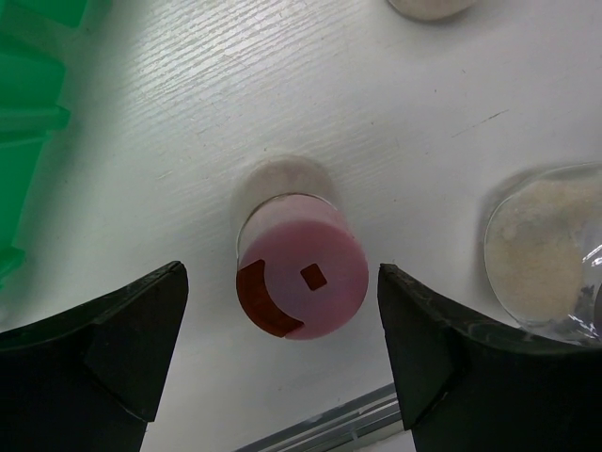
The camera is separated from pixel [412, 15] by 7.7 in.
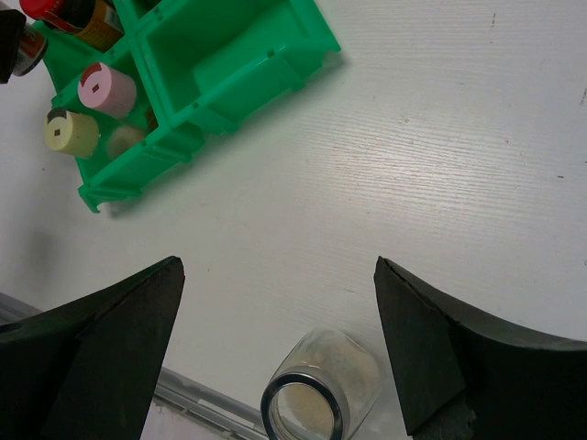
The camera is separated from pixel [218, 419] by 16.3 in.
